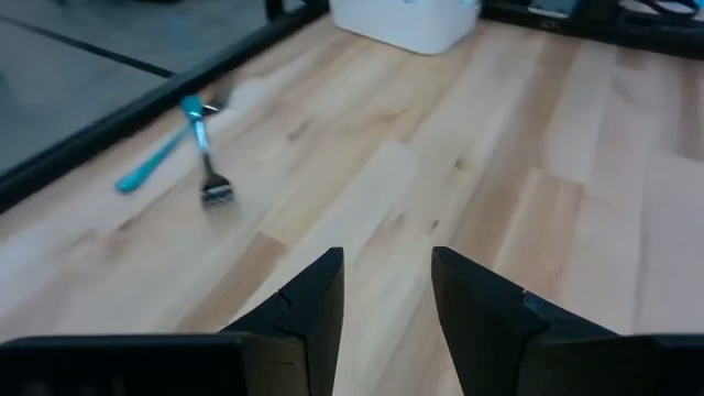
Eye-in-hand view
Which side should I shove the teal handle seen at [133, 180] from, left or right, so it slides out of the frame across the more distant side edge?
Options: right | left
left
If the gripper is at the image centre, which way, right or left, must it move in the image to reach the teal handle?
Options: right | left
left
